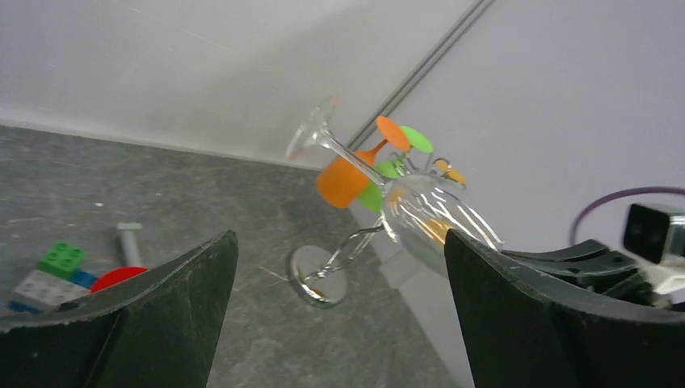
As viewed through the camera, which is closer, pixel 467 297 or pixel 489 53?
pixel 467 297

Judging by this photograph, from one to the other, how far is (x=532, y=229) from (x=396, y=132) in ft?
1.380

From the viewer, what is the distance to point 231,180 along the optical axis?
0.774 m

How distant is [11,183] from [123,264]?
0.181 m

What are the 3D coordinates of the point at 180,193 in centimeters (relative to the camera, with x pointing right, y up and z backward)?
(-31.6, 0.3, -65.6)

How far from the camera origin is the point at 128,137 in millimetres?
670

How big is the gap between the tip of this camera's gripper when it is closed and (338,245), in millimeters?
741

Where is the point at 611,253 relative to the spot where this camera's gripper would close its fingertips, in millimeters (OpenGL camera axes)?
(205, -26, -117)

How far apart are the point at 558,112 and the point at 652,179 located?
0.708ft

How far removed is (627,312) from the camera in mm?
65

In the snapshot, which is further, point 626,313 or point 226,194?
point 226,194

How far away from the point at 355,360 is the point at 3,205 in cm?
59.2

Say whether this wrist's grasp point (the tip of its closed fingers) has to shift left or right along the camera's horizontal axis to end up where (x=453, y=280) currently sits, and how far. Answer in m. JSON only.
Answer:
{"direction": "right", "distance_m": 0.043}

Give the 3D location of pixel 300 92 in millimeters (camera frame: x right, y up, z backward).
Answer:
(-111, 241, -821)

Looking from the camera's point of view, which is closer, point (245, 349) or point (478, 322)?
point (478, 322)

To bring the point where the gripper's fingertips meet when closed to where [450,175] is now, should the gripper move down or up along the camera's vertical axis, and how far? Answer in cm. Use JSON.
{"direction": "up", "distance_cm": 5.7}

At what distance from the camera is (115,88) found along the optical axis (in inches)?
23.40

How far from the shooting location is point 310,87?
0.824m

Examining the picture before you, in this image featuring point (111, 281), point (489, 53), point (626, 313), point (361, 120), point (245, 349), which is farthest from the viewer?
point (361, 120)

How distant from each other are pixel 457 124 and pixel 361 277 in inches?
18.12

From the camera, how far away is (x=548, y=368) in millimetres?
74

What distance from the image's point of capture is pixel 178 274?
9.6 cm

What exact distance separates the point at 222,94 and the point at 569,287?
2.420 feet

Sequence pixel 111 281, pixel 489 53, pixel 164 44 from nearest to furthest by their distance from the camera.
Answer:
pixel 111 281 → pixel 164 44 → pixel 489 53

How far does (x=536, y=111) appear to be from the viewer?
0.786 metres

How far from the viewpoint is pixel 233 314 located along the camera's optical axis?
563mm

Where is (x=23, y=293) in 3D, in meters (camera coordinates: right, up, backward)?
(-0.351, -0.106, -0.373)
